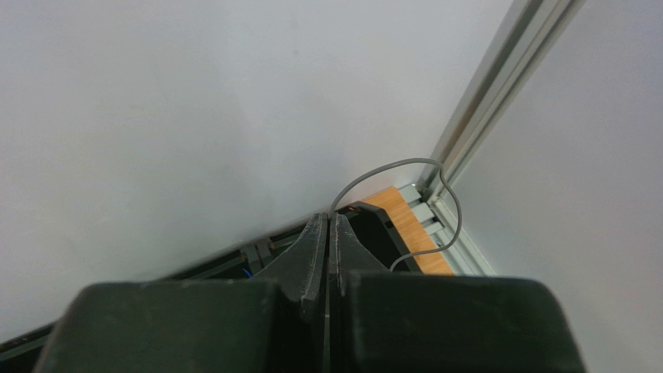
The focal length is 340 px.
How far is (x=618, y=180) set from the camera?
0.240m

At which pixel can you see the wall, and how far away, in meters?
[195,93], 0.173 meters

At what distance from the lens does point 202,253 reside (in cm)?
32.3

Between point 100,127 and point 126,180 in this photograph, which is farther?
point 126,180

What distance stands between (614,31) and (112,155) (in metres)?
0.313

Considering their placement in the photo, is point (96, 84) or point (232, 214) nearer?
point (96, 84)

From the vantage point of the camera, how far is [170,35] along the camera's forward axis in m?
0.144

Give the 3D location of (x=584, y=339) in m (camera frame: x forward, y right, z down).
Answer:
(0.320, 0.249, 0.149)

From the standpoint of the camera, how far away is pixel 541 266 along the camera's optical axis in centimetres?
33.6

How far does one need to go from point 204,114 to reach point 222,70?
0.031 m

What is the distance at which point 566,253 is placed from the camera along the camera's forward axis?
30.4 centimetres

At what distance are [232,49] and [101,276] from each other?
228 millimetres

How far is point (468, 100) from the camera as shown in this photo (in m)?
0.309

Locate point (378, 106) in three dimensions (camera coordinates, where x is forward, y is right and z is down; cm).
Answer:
(26.2, 4.0, -6.2)

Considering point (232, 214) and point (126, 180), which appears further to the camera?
point (232, 214)

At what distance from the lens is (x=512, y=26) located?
24.2 cm

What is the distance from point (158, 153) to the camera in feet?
0.639

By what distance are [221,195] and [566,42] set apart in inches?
10.98
